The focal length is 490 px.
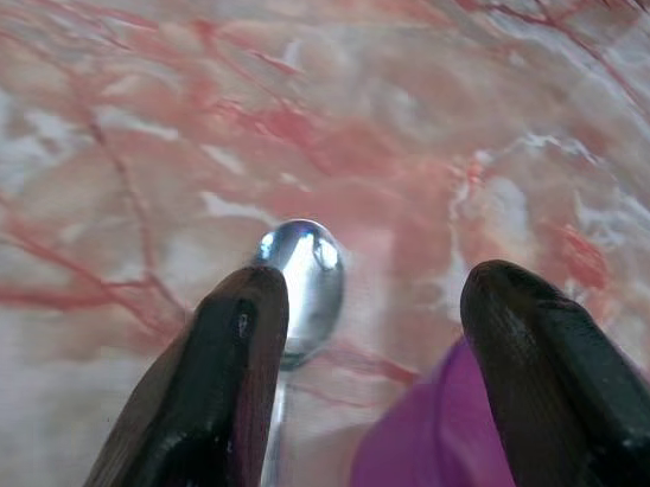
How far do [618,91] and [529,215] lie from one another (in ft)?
0.773

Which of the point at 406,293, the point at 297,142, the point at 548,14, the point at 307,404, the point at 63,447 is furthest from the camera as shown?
the point at 548,14

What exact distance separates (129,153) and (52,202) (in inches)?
1.54

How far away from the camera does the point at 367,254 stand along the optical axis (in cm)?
22.5

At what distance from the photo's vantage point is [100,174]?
0.203 metres

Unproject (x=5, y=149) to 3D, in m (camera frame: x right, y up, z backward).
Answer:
(-0.128, 0.038, -0.197)

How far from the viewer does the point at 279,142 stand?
9.73 inches

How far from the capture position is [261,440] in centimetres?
7.6

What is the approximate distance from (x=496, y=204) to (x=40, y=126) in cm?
23.1

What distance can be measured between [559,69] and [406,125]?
0.683ft

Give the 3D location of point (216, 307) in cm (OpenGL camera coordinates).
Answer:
(-1.7, -1.0, -7.6)

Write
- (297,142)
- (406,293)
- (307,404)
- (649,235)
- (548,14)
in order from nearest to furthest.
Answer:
(307,404), (406,293), (297,142), (649,235), (548,14)

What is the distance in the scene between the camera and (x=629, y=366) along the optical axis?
2.45 inches

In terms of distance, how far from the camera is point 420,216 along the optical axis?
251 mm

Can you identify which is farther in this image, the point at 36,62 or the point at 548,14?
the point at 548,14

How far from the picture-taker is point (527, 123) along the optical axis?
0.338m

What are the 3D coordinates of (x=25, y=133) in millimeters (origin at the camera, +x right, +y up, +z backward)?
(-124, 46, -204)

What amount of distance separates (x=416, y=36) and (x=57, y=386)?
1.061 feet

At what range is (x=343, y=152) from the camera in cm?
25.9

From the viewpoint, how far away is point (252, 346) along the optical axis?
7.1cm

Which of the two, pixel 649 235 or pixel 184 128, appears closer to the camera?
pixel 184 128

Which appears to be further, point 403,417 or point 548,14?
point 548,14

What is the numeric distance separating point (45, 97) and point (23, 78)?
1.5 cm
